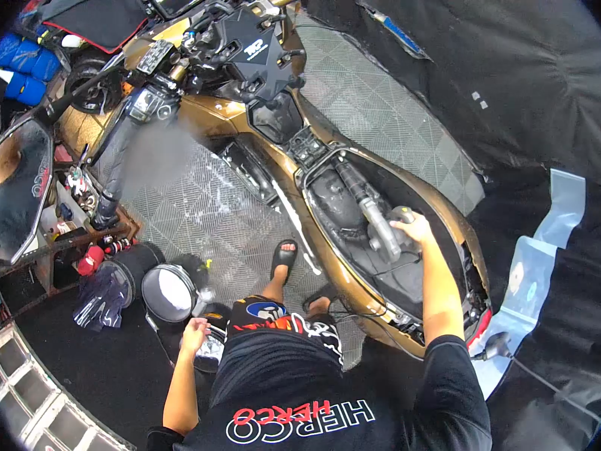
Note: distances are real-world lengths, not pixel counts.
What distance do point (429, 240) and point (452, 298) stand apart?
207 millimetres

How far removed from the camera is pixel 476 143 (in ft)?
4.437

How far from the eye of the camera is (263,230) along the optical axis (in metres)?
1.379

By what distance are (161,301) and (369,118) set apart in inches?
67.38

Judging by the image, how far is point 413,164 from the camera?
1.422 meters

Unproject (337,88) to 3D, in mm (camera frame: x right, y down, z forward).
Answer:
(238, -899, 1311)

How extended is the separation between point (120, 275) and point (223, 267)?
65.9 centimetres

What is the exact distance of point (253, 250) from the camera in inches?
55.19

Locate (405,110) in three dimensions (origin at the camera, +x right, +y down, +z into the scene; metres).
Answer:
(0.743, -0.813, 1.373)

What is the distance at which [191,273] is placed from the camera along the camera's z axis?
135.4cm

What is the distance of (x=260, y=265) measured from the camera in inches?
55.93

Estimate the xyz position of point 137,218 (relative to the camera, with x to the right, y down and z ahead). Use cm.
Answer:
(-111.8, -4.7, 130.1)

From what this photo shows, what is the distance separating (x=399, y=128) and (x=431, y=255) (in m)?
1.193

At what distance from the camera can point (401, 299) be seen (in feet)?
2.296

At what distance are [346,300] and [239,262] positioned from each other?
897mm

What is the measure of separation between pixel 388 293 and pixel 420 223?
267mm

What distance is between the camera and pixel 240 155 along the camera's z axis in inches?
39.47

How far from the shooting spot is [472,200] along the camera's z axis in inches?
60.49
